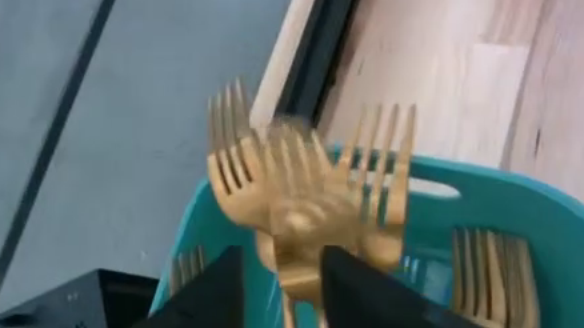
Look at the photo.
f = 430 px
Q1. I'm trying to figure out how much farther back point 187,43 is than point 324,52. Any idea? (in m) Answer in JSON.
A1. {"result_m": 1.25}

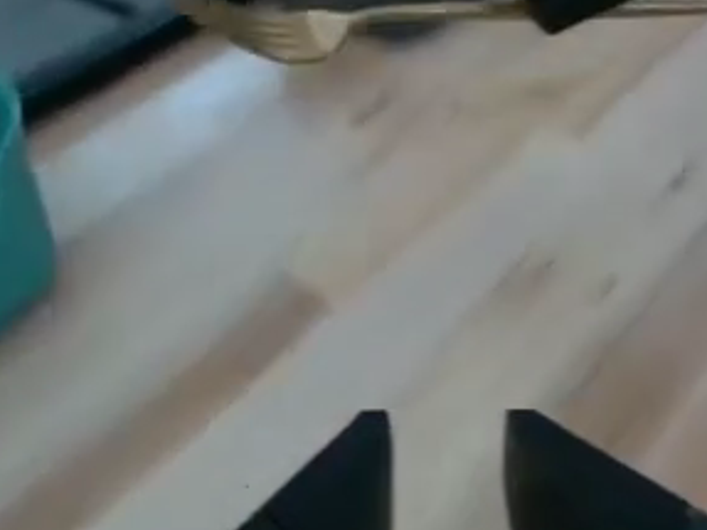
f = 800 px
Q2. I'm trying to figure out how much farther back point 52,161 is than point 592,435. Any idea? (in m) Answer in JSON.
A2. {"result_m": 0.15}

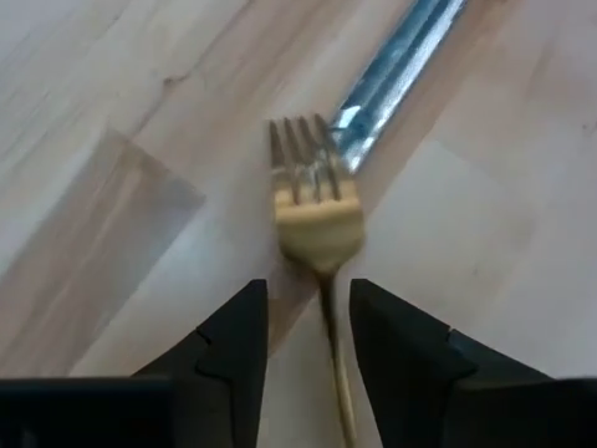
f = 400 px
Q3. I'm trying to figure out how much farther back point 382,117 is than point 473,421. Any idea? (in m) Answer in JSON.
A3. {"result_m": 0.08}

